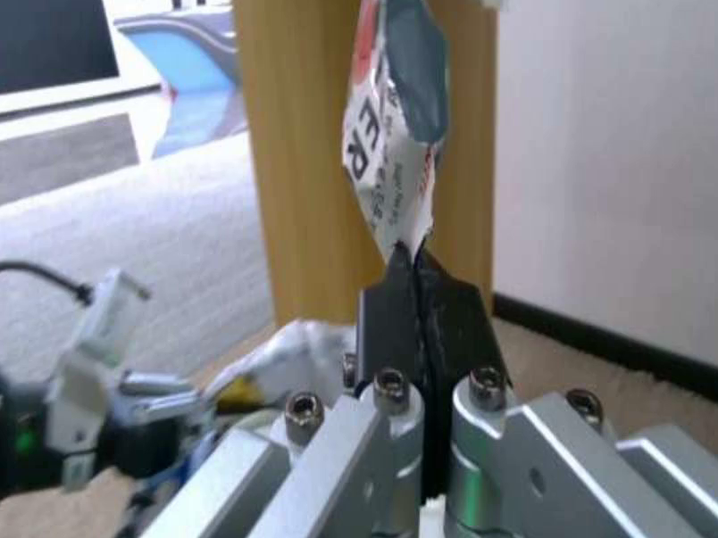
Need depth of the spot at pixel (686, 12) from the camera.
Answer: About 62.0 centimeters
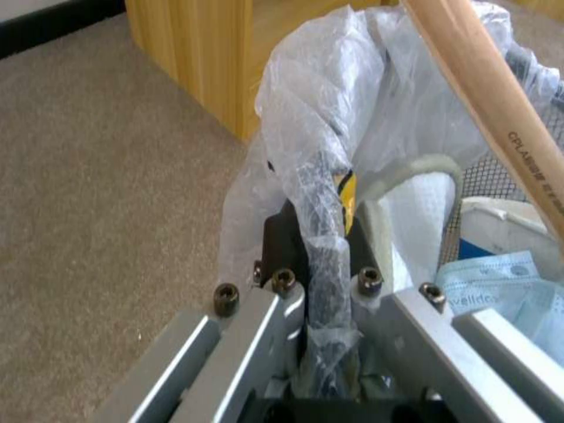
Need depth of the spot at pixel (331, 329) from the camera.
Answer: About 9.5 centimeters
